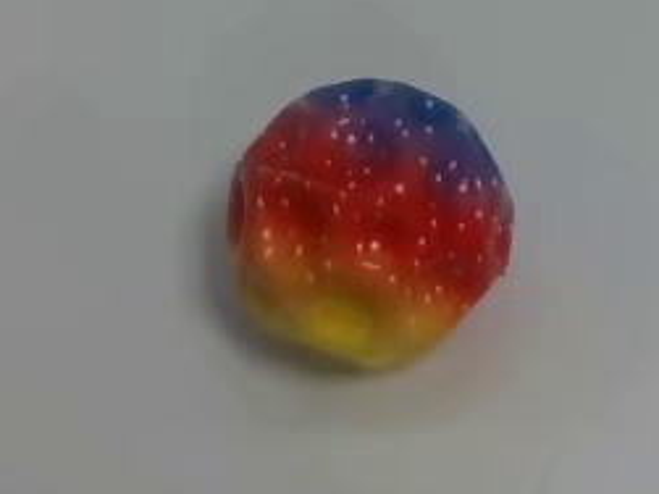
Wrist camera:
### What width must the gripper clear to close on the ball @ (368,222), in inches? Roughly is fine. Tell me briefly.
The width of the ball @ (368,222) is 3 inches.

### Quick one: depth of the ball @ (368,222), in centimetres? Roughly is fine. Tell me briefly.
Along the camera's viewing axis, the ball @ (368,222) is 36 centimetres out.

